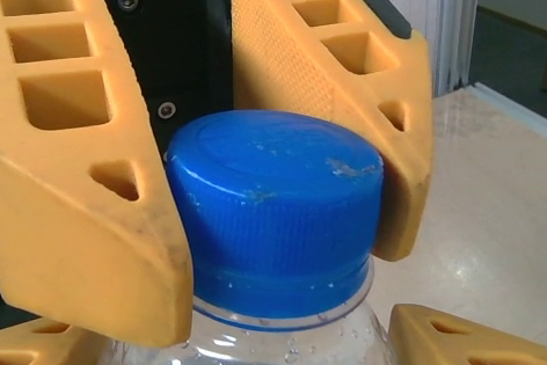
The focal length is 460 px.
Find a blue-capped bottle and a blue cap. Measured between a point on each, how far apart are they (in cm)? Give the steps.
Blue-capped bottle: pixel (287, 358), depth ≈ 6.0 cm
Blue cap: pixel (277, 190), depth ≈ 5.2 cm
Difference in the image plane ≈ 2.3 cm
Depth difference = 6.0 - 5.2 = 0.8 cm
Total distance = √(difference in the image plane² + depth difference²) = √(2.3² + 0.8²) = 2.4 cm
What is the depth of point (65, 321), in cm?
6.5
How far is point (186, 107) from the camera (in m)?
0.130
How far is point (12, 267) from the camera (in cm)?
6.4
